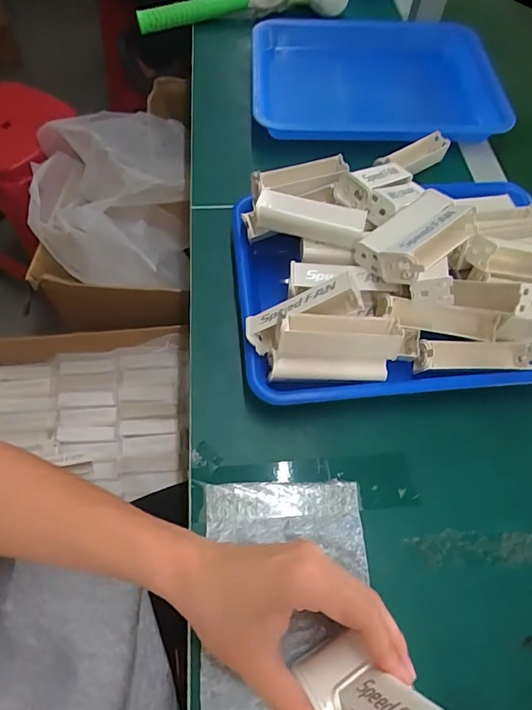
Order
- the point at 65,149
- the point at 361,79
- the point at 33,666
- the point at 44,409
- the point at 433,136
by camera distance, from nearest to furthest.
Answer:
the point at 33,666
the point at 433,136
the point at 361,79
the point at 44,409
the point at 65,149

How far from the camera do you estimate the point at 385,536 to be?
0.356m

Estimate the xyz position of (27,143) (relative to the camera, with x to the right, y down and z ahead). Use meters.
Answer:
(-0.550, -0.489, 1.035)

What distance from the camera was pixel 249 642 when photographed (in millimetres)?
270

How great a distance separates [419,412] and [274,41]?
59.8 cm

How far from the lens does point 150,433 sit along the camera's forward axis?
0.778 metres

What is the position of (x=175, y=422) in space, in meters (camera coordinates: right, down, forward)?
(-0.159, 0.117, 0.785)

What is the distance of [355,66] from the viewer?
2.220ft

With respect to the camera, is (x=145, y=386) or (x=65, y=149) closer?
(x=145, y=386)

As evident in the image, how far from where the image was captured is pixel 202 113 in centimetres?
62.3

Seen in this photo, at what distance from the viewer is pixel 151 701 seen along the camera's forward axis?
0.408m

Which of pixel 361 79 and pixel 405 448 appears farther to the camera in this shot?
pixel 361 79

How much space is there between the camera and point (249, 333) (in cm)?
39.0

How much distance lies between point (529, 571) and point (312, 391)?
21.4 centimetres

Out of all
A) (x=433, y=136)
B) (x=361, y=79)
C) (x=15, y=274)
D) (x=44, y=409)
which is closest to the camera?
(x=433, y=136)

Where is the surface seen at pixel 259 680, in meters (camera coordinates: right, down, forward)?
(-0.004, 0.191, 0.265)

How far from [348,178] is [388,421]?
232mm

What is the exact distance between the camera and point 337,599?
0.265 m

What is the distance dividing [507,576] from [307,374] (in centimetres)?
21.6

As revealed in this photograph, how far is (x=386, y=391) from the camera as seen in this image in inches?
15.34

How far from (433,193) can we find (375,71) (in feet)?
1.244

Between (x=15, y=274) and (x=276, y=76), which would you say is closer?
(x=276, y=76)

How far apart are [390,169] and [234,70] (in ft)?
1.062
